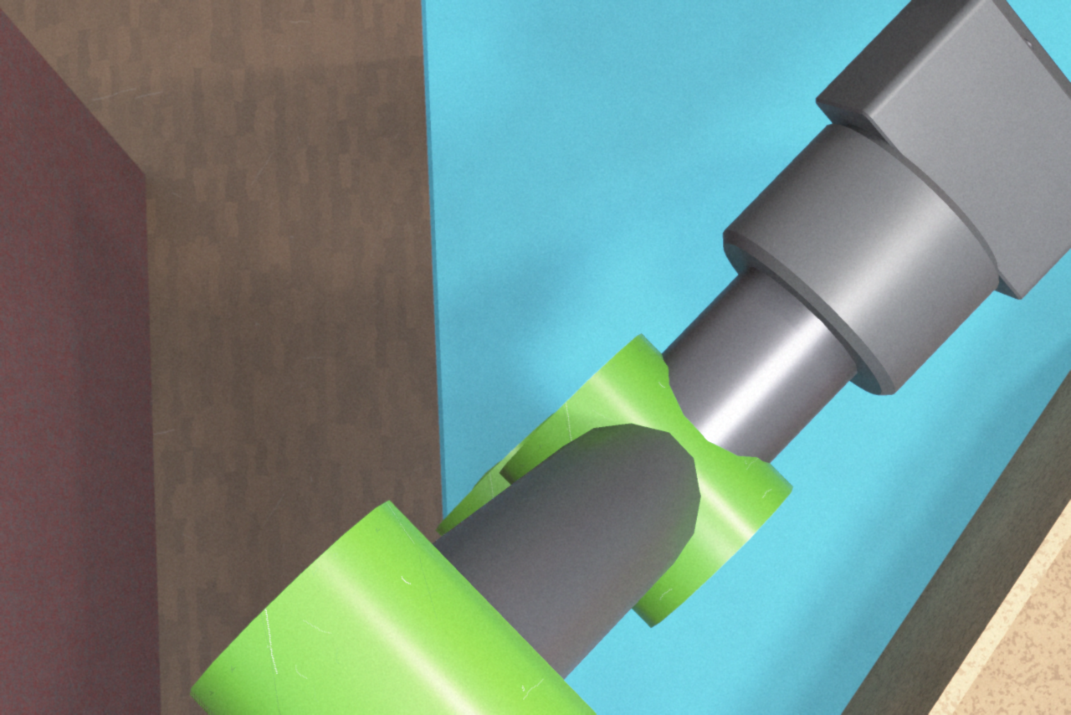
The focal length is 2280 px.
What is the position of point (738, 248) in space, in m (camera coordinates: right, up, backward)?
(0.062, 0.034, -0.700)

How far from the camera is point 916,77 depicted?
686mm

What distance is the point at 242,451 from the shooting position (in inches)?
69.89

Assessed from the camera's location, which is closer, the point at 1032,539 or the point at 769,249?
the point at 769,249

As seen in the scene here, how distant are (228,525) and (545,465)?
1.164m

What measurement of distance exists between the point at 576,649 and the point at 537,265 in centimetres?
44.9

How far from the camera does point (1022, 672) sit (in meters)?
0.983

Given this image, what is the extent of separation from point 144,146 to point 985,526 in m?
1.012

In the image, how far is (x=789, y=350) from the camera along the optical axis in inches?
27.12

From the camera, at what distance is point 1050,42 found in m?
1.014

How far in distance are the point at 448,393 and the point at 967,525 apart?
0.233 metres

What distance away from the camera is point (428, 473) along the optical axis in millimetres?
1775

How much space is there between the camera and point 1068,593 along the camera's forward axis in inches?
38.84

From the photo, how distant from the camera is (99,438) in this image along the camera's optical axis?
1534mm

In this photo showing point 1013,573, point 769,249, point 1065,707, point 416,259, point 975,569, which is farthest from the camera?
point 416,259

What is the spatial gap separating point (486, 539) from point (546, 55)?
1.595 ft

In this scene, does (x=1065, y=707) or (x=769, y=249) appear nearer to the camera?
(x=769, y=249)

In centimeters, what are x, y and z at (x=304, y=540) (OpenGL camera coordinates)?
(-17.9, -14.2, -176.9)

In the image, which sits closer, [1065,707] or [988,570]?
[988,570]

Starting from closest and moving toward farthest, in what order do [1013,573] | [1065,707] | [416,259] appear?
[1013,573]
[1065,707]
[416,259]

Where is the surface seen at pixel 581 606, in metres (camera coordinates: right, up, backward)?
(0.011, -0.062, -0.568)

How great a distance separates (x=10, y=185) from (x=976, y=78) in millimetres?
731

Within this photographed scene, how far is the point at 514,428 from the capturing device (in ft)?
3.259
